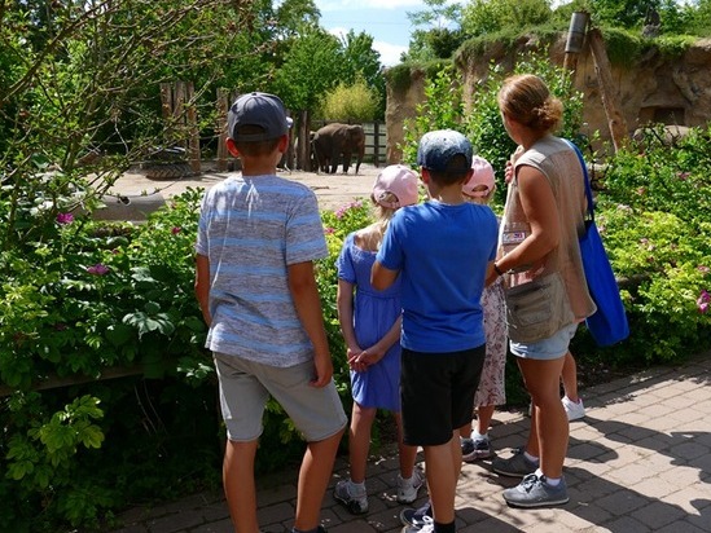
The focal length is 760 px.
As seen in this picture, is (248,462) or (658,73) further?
(658,73)

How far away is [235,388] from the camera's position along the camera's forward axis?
255 cm

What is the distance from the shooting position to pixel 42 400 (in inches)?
116

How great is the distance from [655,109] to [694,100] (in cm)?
129

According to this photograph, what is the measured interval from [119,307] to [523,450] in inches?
77.3

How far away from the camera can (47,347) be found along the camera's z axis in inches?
110

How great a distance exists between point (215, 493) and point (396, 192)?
1.55 m

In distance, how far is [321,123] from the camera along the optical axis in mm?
30756

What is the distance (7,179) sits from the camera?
11.6ft

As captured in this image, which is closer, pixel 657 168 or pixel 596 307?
pixel 596 307

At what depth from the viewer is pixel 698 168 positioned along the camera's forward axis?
22.4 ft

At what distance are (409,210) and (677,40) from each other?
22.3 metres

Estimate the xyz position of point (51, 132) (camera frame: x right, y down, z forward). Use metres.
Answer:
(-1.39, -0.61, 3.42)

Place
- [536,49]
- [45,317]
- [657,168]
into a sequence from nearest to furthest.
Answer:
[45,317] → [657,168] → [536,49]

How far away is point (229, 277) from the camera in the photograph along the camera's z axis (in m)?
2.45

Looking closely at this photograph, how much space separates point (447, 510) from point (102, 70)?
2.42 m

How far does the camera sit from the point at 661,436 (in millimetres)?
4013

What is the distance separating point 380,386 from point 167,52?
1981 millimetres

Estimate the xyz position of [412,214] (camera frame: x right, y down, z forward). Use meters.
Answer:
(0.19, -0.18, 2.55)

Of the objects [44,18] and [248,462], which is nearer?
[248,462]

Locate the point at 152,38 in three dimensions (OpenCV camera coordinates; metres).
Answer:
(-0.95, -1.06, 3.50)

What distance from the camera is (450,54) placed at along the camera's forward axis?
103 feet

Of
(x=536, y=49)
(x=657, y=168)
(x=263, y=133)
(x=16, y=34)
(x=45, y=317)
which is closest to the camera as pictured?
(x=263, y=133)
